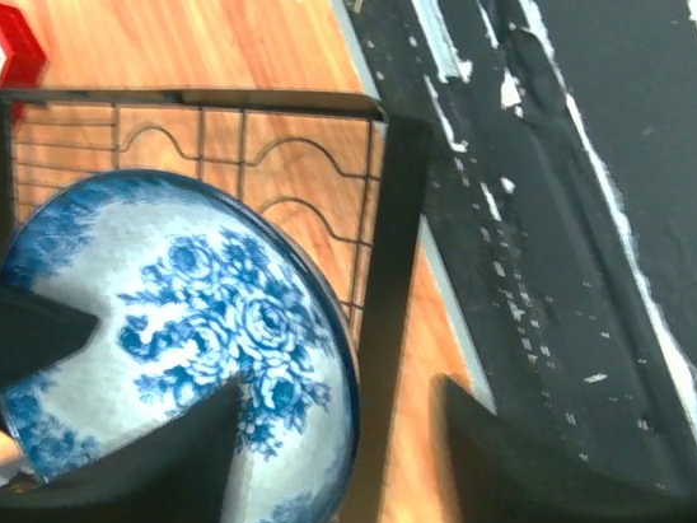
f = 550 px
Figure out whether the blue-and-white floral ceramic bowl @ column 141, row 248 lies left or right of the hand.

Left

Question for the scene: gripper goes 10 cm ahead in its facing direction — is the blue-and-white floral ceramic bowl @ column 141, row 248 still beyond it? Reply YES or NO.

NO

